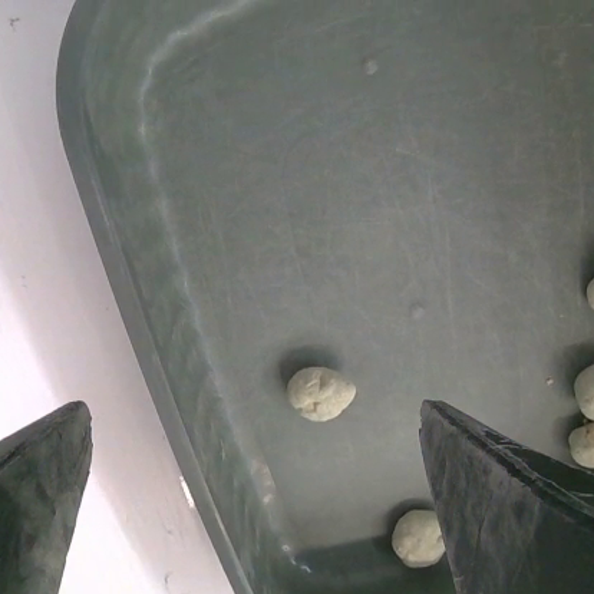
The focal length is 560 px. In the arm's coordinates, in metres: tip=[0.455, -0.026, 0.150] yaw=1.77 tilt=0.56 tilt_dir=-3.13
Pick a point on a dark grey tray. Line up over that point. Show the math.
Dark grey tray: pixel (378, 190)
Spot straight below the gripper: (226, 298)
Offset right in the picture ≈ 0.073 m
Offset up in the picture ≈ 0.050 m
Picture right, in the arm's axes = (cos(yaw), sin(yaw)) = (cos(1.77), sin(1.77)) = (-0.198, 0.980)
Picture up, in the arm's axes = (-sin(yaw), cos(yaw)) = (-0.980, -0.198)
Move = offset right × picture right + offset up × picture up = 0.073 × (-0.198, 0.980) + 0.050 × (-0.980, -0.198) = (-0.063, 0.062) m
Target = tip + move = (0.455, -0.026) + (-0.063, 0.062) = (0.392, 0.036) m
Distance to move = √((-0.063)² + 0.062²) = 0.088 m
Lined up to begin with (within 0.02 m)? 0.088 ≥ 0.02, so no
